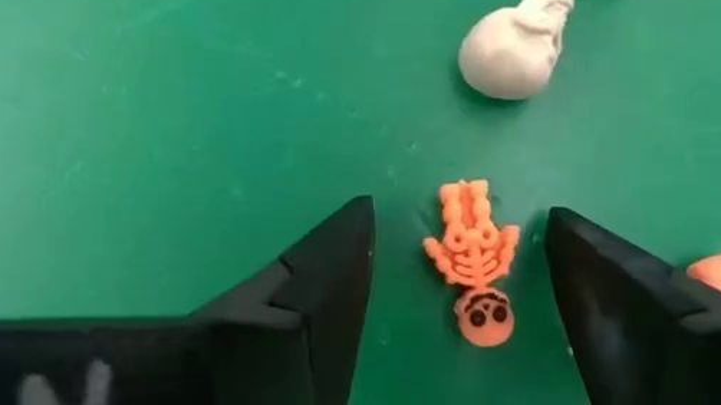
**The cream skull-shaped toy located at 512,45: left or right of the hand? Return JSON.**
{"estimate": "right"}

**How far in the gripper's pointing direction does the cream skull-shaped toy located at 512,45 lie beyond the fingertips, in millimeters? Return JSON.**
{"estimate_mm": 14}

